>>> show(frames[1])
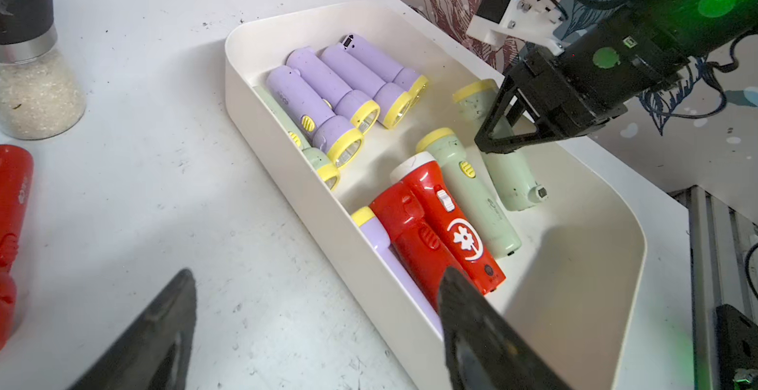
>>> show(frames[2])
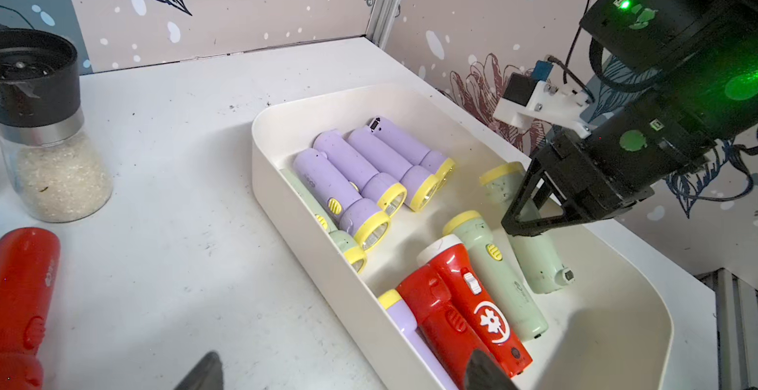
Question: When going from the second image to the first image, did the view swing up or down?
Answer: Down.

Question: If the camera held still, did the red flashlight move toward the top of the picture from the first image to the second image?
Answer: No.

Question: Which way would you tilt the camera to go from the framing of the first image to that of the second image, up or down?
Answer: Up.

